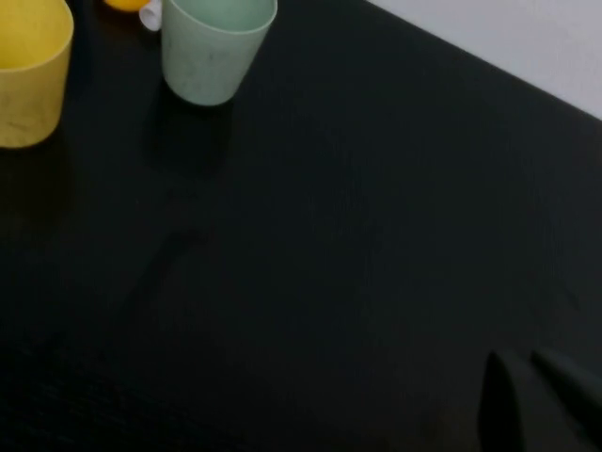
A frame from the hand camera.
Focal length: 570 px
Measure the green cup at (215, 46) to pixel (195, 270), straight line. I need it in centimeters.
15.4 centimeters
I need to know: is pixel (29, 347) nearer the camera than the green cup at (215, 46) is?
Yes
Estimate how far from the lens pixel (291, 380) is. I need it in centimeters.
36.8 centimeters
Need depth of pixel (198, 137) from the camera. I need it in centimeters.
43.9 centimeters
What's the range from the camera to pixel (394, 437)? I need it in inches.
14.7 inches
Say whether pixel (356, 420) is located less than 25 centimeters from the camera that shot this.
No
